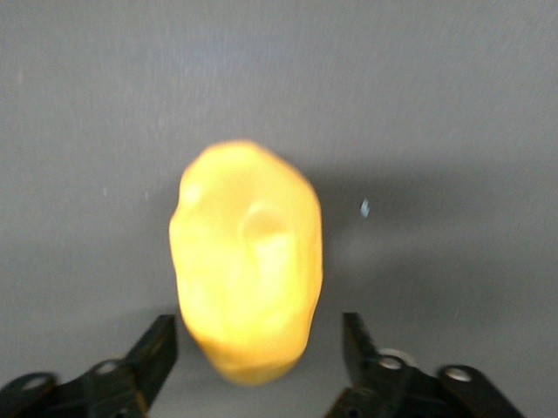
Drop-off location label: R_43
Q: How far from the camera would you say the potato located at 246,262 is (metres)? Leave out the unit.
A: 0.116
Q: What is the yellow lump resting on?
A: A grey surface
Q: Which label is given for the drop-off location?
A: R_43
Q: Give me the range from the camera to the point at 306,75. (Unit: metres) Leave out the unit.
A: 0.152
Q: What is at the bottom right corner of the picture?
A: It is a black gripper finger with metal screws.
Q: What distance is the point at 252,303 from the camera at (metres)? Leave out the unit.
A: 0.118
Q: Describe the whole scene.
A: A smooth, rounded yellow lump rests on a plain grey surface, with a soft shadow beside it. Two black gripper fingers reach in from the bottom edge, and a tiny pale bluish speck lies to the right of the lump.
